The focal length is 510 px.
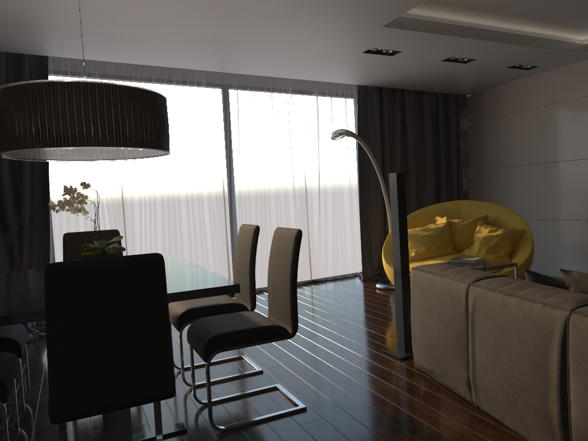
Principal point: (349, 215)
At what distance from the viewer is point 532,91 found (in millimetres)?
6315

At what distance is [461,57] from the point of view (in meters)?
5.28

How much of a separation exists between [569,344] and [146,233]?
465 centimetres

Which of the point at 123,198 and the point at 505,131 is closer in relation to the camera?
the point at 123,198

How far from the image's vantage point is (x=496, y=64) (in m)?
5.63

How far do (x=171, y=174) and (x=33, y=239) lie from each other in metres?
1.46

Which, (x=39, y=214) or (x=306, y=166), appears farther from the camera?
(x=306, y=166)

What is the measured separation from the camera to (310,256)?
6.56 meters

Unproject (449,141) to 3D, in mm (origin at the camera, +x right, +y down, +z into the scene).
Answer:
(1470, -1088, 7434)

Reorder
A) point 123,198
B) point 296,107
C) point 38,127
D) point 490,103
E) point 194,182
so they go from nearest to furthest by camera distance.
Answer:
point 38,127
point 123,198
point 194,182
point 296,107
point 490,103

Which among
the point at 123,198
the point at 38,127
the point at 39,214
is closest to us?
the point at 38,127

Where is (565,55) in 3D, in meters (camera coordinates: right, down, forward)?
(2.32, -1.71, 5.43)

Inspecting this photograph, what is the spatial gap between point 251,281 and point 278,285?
53 centimetres

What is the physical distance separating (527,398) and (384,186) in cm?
390

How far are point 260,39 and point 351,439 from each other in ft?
10.9

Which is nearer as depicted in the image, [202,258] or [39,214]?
[39,214]

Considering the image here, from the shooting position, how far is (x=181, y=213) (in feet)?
18.5

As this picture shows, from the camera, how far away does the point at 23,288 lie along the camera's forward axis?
2462 mm

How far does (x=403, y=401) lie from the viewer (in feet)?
9.02

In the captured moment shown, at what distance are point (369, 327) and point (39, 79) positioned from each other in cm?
380

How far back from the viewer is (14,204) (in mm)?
4617

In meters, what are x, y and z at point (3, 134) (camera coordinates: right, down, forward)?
(-1.61, -0.38, 2.35)

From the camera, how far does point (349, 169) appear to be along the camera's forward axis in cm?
693
